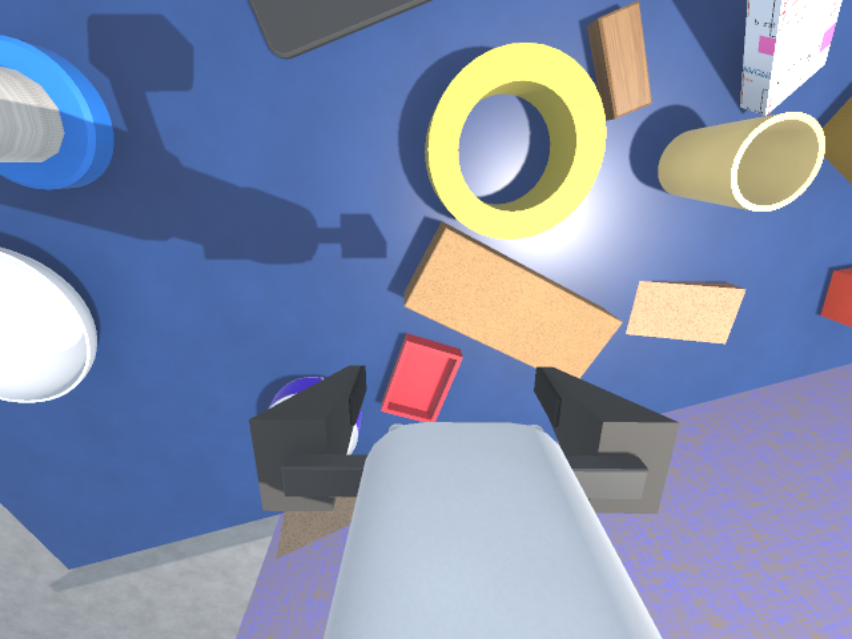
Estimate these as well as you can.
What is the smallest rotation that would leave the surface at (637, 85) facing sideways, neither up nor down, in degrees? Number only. 90
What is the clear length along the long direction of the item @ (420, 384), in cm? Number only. 6.8
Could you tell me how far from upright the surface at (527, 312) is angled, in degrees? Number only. 90
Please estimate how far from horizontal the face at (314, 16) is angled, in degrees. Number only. 0
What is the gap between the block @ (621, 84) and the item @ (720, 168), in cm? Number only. 3.8
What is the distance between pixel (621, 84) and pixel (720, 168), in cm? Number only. 8.5
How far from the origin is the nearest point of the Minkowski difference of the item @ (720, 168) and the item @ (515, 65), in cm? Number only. 6.6
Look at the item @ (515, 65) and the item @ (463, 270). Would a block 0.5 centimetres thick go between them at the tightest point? Yes.
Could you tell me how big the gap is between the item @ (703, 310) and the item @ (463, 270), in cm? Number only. 2.8
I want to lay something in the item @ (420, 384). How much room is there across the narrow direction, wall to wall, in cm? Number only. 4.4
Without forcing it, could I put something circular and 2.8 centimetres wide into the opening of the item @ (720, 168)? Yes.
